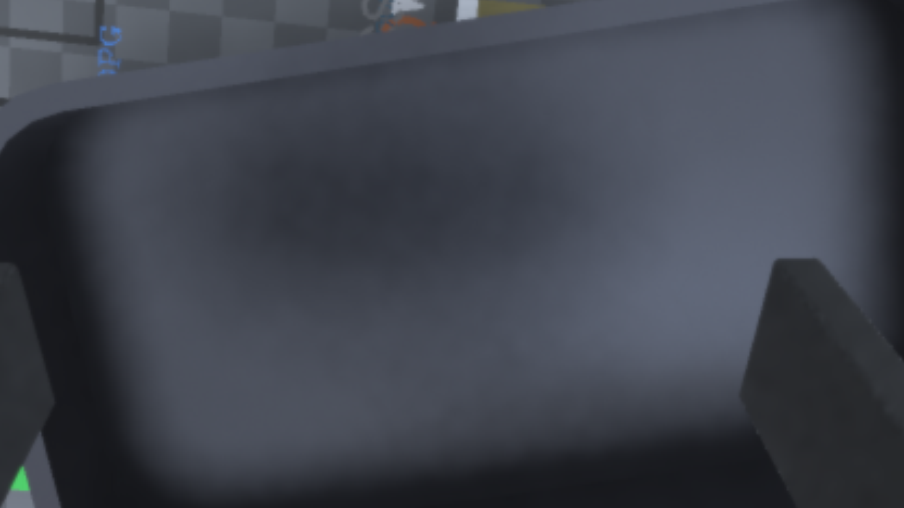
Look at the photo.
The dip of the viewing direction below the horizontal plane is 75°.
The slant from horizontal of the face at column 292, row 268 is 0°.
